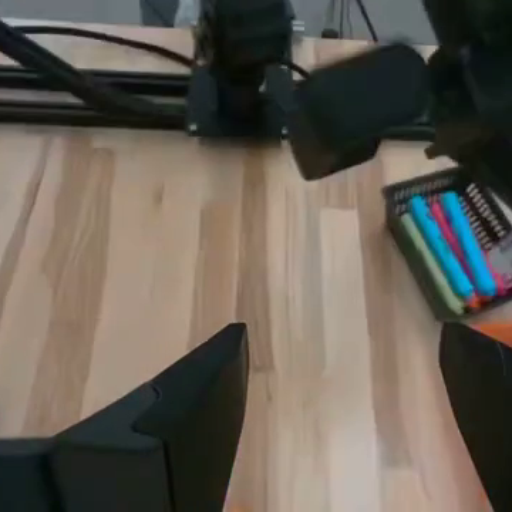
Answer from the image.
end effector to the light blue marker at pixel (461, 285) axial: 33 centimeters
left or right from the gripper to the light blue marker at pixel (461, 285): Right
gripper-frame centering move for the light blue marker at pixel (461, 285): Right: 15 centimeters / down: 13 centimeters
